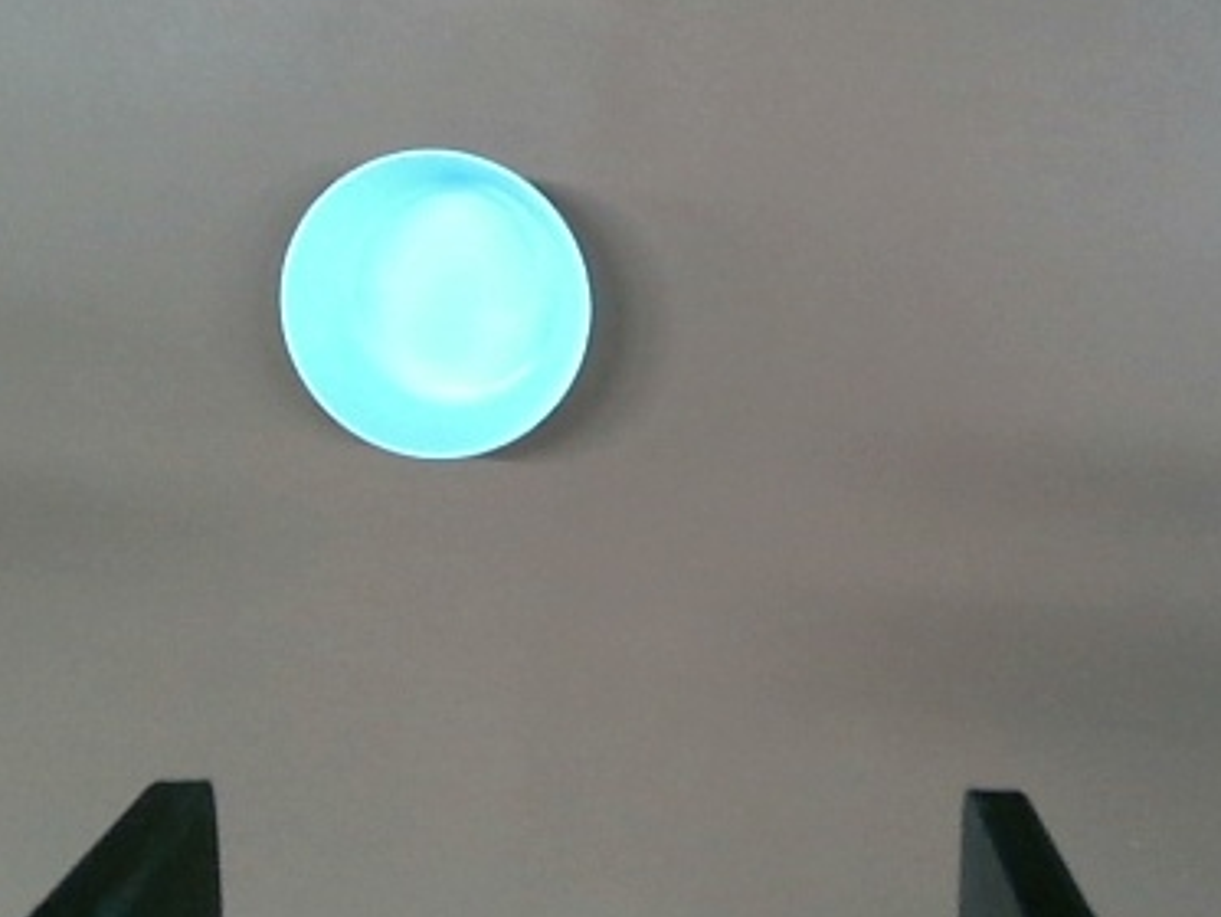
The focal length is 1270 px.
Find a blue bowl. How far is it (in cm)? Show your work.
Pixel: (437, 306)
Opposite edges: (324, 192), (549, 417)
Apparent span = √((549 - 324)² + (417 - 192)²) = 318 px
Physical span ≈ 12.2 cm
Depth = focal length · physical span / apparent span = 1270 · 12.2 / 318 = 48.7 cm
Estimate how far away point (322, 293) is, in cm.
50.5
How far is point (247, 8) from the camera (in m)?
0.512
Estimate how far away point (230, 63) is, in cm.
51.6
